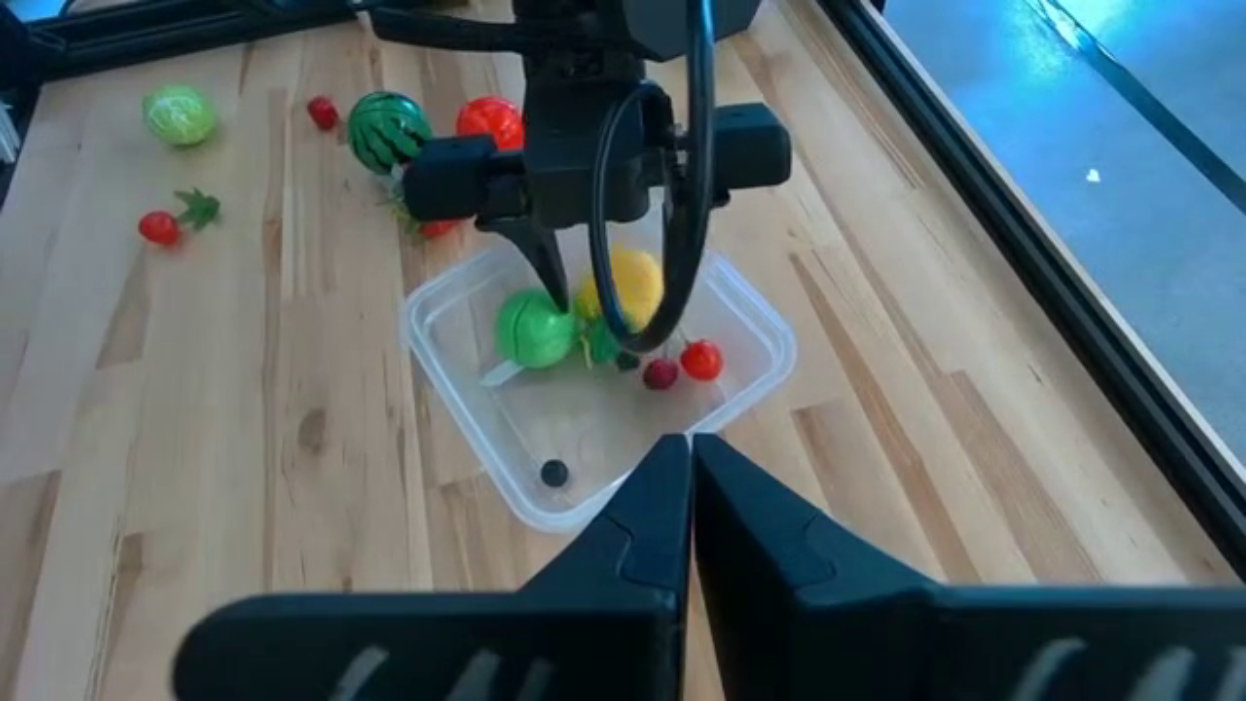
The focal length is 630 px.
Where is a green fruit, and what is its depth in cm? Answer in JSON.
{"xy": [386, 125], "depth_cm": 45.7}
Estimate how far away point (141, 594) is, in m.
0.350
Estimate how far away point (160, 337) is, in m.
0.437
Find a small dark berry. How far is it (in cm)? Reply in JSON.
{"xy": [555, 474], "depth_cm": 36.4}
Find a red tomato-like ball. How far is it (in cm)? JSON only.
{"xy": [491, 115], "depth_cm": 47.3}
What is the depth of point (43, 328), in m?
0.446
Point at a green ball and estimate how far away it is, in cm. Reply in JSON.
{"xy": [180, 115], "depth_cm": 50.9}
